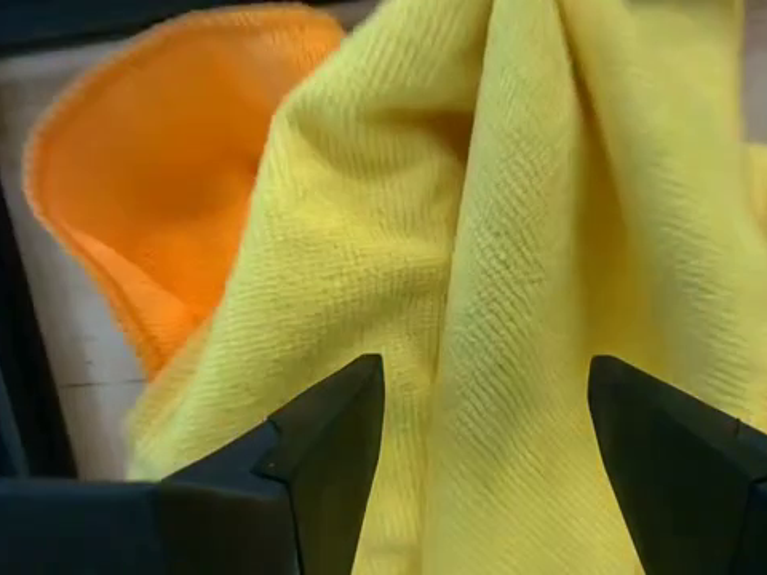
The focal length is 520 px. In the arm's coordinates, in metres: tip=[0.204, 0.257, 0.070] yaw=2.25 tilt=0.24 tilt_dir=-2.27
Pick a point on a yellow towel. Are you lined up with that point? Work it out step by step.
Yellow towel: pixel (523, 216)
Spot straight below the gripper: (491, 364)
Gap right in the image ~ 0.007 m
Gap up in the image ~ 0.034 m
Image right, in the arm's axes = (cos(yaw), sin(yaw)) = (cos(2.25), sin(2.25)) = (-0.628, 0.778)
Image up, in the arm's axes = (-sin(yaw), cos(yaw)) = (-0.778, -0.628)
Move = gap right * image right + gap up * image up = 0.007 * (-0.628, 0.778) + 0.034 * (-0.778, -0.628) = (-0.031, -0.016) m
Goal = tip + move = (0.204, 0.257) + (-0.031, -0.016) = (0.173, 0.241) m
Length of the move = sqrt((-0.031)**2 + (-0.016)**2) = 0.035 m
Lined up (within 0.02 m)? 0.035 >= 0.02, so no
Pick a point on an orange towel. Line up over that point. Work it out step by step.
Orange towel: pixel (146, 144)
Spot straight below the gripper: (491, 364)
Gap right in the image ~ -0.093 m
Gap up in the image ~ 0.056 m
Image right, in the arm's axes = (cos(yaw), sin(yaw)) = (cos(2.25), sin(2.25)) = (-0.628, 0.778)
Image up, in the arm's axes = (-sin(yaw), cos(yaw)) = (-0.778, -0.628)
Move = gap right * image right + gap up * image up = -0.093 * (-0.628, 0.778) + 0.056 * (-0.778, -0.628) = (0.015, -0.108) m
Goal = tip + move = (0.204, 0.257) + (0.015, -0.108) = (0.219, 0.149) m
Length of the move = sqrt(0.015**2 + (-0.108)**2) = 0.109 m
Lined up before moving (within 0.02 m)? 0.109 >= 0.02, so no
